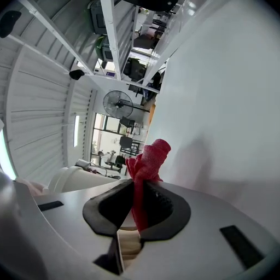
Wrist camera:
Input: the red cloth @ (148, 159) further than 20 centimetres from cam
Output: nope
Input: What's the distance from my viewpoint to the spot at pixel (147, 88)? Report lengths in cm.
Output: 111.0 centimetres
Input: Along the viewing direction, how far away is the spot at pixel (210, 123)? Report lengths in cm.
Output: 9.4 centimetres
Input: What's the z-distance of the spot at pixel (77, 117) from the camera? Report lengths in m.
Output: 2.475 metres
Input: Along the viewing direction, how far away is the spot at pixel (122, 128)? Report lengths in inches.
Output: 181.1 inches
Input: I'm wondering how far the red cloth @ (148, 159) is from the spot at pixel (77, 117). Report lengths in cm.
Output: 337.8 centimetres
